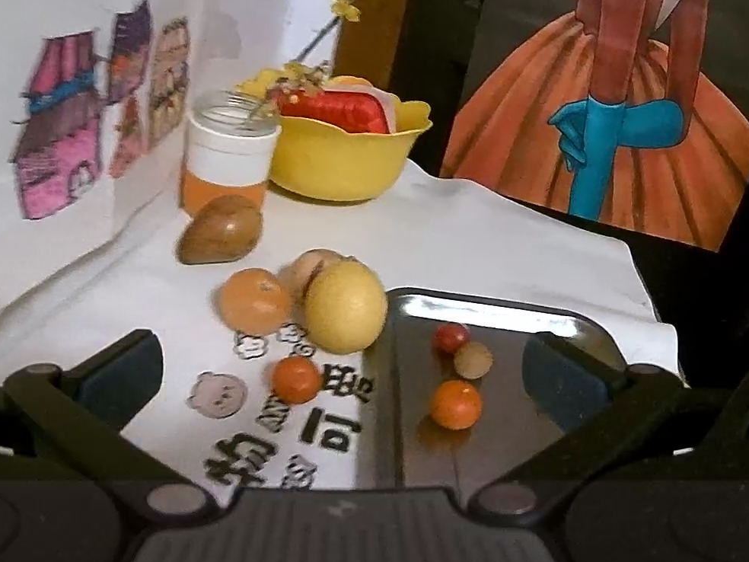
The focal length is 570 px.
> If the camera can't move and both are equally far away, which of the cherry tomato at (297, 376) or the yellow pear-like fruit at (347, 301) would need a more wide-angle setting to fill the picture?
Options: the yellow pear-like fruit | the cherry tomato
the yellow pear-like fruit
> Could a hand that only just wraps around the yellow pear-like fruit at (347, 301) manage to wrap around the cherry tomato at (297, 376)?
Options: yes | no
yes
